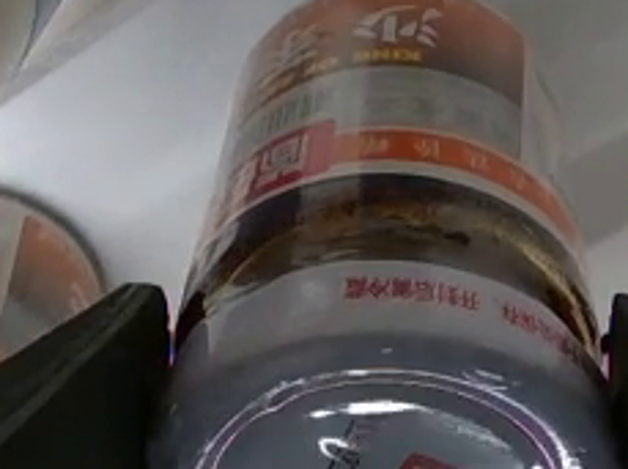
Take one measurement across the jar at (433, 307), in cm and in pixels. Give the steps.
True size: about 5.3 cm
Opposite edges: (185, 307), (590, 307)
Size in pixels = 590 - 185 = 405 px
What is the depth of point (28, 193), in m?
0.27
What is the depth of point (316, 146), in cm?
15.2
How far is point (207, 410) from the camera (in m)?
0.13
